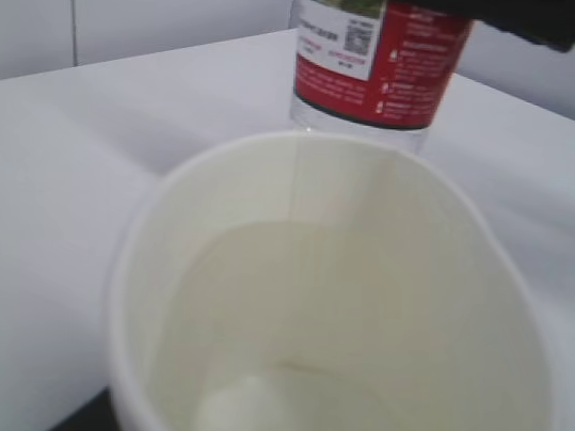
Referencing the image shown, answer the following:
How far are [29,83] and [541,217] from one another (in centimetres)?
38.0

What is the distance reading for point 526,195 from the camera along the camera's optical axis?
0.406 m

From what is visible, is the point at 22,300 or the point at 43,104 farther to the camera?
the point at 43,104

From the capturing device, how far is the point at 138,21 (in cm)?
46.1

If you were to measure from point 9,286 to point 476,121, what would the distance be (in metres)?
0.441

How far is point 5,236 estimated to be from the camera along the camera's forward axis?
0.824 feet

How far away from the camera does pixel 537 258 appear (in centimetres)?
33.3

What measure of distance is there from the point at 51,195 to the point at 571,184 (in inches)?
15.70

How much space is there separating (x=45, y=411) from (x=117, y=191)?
0.458 ft

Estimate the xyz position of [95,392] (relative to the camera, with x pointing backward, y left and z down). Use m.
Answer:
(-0.195, 0.070, 0.064)

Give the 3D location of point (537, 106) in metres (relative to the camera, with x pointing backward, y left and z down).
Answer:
(-0.606, -0.289, -0.127)

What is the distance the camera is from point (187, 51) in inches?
19.60

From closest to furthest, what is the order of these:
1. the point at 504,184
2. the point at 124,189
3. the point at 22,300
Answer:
1. the point at 22,300
2. the point at 124,189
3. the point at 504,184

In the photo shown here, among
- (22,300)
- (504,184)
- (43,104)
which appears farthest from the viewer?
(504,184)

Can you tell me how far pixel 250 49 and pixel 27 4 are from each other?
0.725ft

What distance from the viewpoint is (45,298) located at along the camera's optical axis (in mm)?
226

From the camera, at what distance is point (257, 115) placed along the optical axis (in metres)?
0.417

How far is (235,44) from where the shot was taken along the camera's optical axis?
0.542 m

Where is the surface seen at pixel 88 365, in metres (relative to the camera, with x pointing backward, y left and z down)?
(-0.204, 0.076, 0.057)

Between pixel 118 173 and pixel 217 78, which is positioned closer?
pixel 118 173

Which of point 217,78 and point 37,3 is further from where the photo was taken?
point 217,78

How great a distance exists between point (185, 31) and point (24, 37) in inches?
6.46

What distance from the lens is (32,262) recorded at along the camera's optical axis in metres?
0.241
